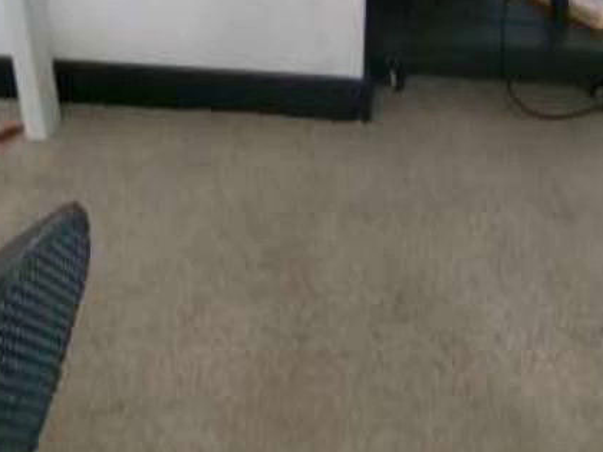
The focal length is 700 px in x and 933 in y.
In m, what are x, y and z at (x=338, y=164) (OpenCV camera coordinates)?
(0.046, -0.059, 0.891)

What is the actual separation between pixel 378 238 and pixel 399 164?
13.7 cm

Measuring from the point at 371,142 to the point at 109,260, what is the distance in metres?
0.36

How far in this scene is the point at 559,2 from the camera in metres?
1.00

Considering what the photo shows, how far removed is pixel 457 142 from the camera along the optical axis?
93.1cm

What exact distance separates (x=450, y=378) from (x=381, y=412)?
73 millimetres

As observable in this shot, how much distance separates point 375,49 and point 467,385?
1.503 ft

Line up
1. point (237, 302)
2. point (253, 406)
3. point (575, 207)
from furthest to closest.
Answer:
point (575, 207), point (237, 302), point (253, 406)

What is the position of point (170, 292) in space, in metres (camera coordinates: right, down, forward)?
(-0.133, 0.050, 0.722)

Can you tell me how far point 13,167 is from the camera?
875mm

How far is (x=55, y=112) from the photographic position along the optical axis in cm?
93.5

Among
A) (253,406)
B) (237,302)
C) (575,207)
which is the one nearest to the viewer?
(253,406)

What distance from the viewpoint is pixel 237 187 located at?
852mm

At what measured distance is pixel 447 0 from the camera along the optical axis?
3.503 ft

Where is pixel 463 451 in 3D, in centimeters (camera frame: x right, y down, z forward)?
(13.2, 13.7, 58.6)

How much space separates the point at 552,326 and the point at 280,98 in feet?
1.43

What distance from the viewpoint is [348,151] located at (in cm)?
91.4

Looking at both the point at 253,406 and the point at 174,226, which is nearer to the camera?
the point at 253,406

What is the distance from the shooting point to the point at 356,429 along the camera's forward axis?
60.1cm

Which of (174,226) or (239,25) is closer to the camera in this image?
(174,226)

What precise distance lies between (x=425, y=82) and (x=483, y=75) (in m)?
0.09

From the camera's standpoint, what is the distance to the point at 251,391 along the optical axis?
0.63 meters

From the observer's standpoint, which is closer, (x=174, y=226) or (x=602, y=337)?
(x=602, y=337)
